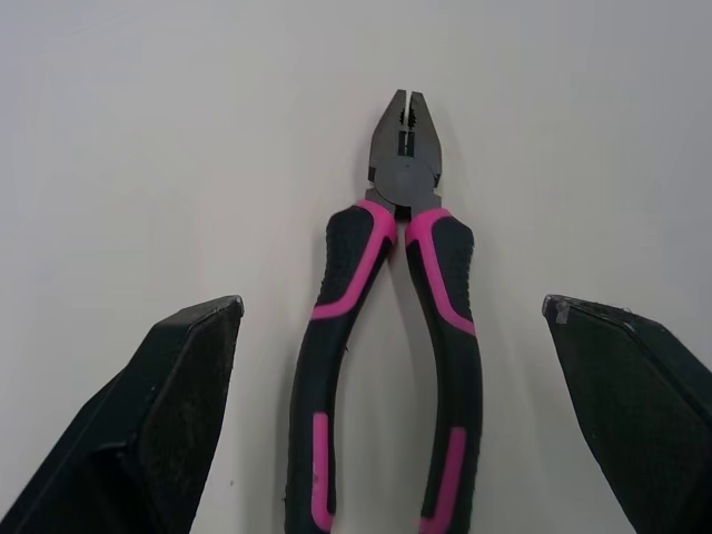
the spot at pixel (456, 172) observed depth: 17.7 cm.
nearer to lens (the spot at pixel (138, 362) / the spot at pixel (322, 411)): The spot at pixel (138, 362).
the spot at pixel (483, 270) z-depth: 16.0 cm.
